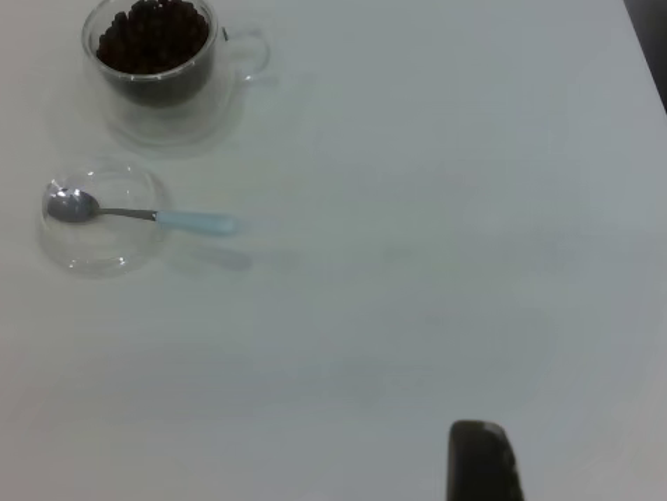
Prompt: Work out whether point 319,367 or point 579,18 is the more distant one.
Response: It's point 579,18.

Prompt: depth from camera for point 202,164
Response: Maybe 0.601m.

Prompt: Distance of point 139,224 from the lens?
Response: It's roughly 0.575m from the lens.

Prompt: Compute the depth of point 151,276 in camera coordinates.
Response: It's 0.553m away.

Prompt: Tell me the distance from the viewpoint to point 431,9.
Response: 0.677m or so.

